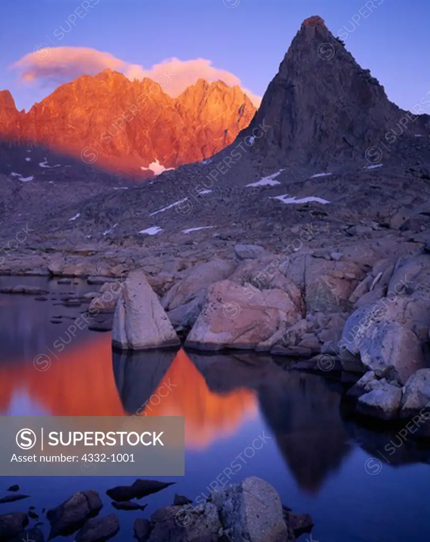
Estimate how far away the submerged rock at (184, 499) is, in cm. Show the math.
Endpoints: (173, 499), (192, 502)
Real size ≈ 24.1 cm
Size in pixels = sqrt((192 - 173)^2 + (502 - 499)^2) = 19 px
Focal length ≈ 590 px
Depth = focal length * real size / size in pixels = 590 * 24.1 / 19 = 748.4 cm
